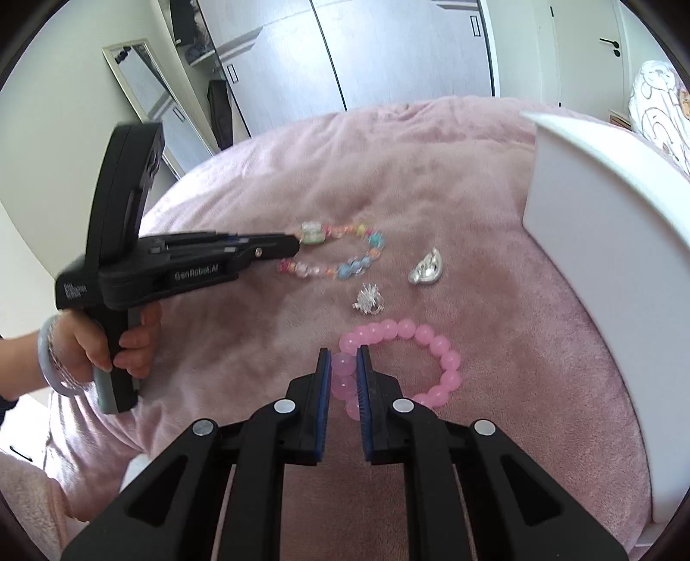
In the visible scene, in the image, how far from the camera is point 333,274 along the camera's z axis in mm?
201

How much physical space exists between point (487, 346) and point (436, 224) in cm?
11.1

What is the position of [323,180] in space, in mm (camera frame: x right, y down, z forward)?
(-25, -123, 290)

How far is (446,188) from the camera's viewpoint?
0.230 m

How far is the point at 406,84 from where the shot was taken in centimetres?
114.8

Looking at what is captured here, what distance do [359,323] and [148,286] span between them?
13.1cm

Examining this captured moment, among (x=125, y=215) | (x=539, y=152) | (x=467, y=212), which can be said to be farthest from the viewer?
(x=467, y=212)

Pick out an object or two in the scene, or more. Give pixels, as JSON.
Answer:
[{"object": "white box", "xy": [595, 242]}, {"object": "pink bead bracelet", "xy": [436, 345]}]

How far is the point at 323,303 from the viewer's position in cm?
18.9

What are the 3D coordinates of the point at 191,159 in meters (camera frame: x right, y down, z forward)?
(-1.078, -0.893, 1.484)

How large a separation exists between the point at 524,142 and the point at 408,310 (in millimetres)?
317

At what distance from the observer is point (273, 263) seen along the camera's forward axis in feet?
0.714

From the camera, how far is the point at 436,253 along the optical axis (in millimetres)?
188

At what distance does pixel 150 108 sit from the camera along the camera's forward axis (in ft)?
3.903

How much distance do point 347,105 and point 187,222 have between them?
4.643 feet

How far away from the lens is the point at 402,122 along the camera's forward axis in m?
0.357

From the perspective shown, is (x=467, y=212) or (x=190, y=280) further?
(x=467, y=212)
